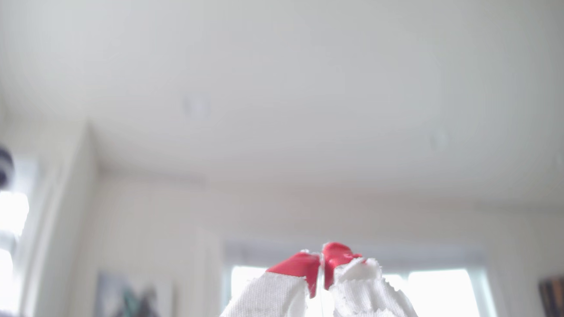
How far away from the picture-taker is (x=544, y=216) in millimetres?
2437

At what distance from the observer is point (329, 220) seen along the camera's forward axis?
2.31m

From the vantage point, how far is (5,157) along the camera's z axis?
0.36m

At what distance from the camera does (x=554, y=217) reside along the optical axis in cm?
243.6
